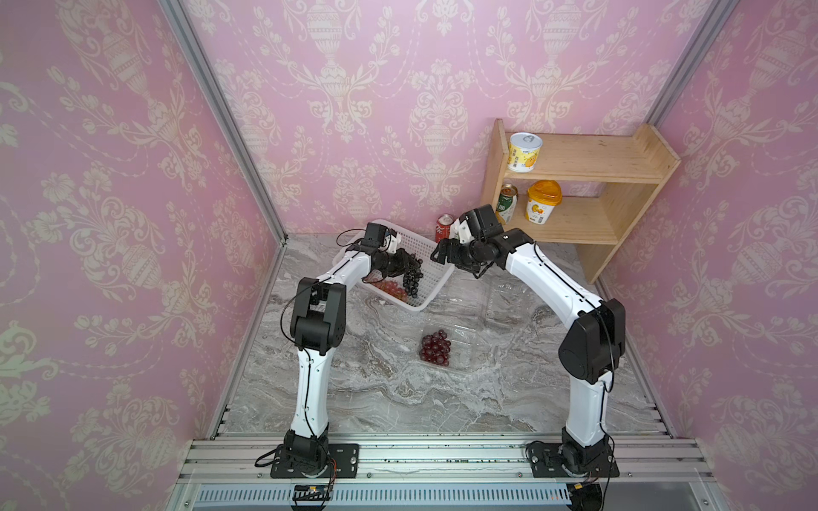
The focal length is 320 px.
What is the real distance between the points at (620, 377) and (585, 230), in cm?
43.1
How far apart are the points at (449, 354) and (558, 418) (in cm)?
32.1
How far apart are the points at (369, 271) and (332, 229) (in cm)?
52.0
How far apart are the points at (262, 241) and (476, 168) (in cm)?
79.2
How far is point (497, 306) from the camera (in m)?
1.029
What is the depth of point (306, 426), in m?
0.645
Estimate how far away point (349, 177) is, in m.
1.066
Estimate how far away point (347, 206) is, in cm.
116.6
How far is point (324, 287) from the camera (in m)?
0.633
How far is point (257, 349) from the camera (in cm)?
94.2
